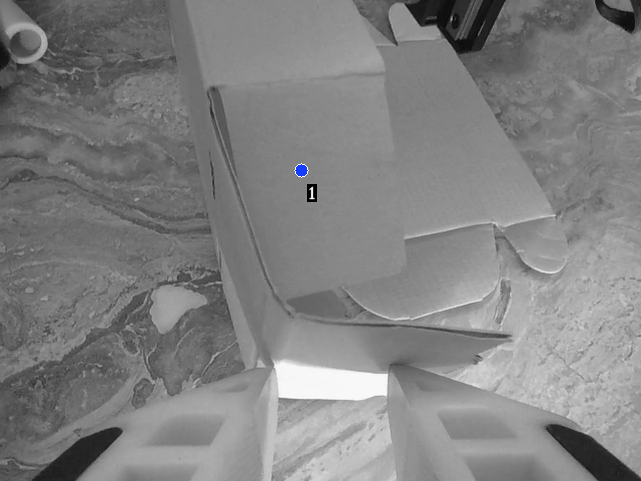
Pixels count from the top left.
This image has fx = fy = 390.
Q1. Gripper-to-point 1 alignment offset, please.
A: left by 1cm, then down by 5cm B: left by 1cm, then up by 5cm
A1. B: left by 1cm, then up by 5cm

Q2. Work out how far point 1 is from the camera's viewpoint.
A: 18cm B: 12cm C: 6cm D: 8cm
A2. D: 8cm

